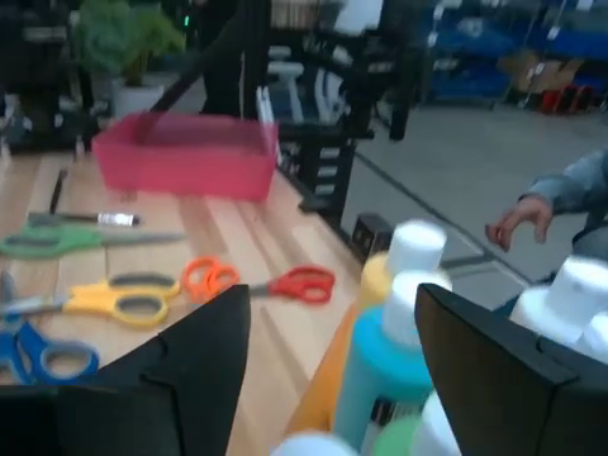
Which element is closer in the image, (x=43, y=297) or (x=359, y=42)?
(x=43, y=297)

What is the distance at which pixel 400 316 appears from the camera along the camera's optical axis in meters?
0.17

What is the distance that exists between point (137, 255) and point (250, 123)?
14.62 inches

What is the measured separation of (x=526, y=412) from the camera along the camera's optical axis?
0.06 metres

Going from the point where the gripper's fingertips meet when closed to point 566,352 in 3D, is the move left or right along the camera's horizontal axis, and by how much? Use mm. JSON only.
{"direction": "right", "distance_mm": 34}

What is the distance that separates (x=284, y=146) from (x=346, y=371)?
72.7 centimetres

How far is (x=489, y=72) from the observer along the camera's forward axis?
5048mm

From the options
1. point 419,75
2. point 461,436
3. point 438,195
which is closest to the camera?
point 461,436

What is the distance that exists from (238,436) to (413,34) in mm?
714

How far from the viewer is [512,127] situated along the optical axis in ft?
16.22

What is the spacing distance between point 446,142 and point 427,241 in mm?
4221

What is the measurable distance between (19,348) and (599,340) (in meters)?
0.39

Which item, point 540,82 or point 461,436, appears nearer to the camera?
point 461,436

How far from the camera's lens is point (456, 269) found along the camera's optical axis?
208.3cm

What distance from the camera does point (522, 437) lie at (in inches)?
2.56

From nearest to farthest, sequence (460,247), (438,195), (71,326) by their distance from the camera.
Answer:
(71,326) < (460,247) < (438,195)

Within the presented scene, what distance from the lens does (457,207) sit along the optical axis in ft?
9.14

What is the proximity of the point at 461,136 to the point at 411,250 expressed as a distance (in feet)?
14.97

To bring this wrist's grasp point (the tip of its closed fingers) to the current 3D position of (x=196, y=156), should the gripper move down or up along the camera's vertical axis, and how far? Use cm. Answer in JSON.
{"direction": "up", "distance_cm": 11.9}

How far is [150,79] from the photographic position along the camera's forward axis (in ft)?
2.59

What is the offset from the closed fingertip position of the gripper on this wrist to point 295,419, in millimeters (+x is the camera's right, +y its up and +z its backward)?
(-16, -122, -193)

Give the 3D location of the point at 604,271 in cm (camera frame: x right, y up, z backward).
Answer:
(15.1, -2.2, -20.5)

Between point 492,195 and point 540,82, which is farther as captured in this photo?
point 540,82

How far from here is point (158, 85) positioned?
2.644 ft

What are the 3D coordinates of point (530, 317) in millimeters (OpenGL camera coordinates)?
(118, -47, -212)

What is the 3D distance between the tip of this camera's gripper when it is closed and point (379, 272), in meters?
0.12

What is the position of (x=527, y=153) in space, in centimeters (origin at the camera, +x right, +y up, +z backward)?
(221.8, 73.5, -406.3)
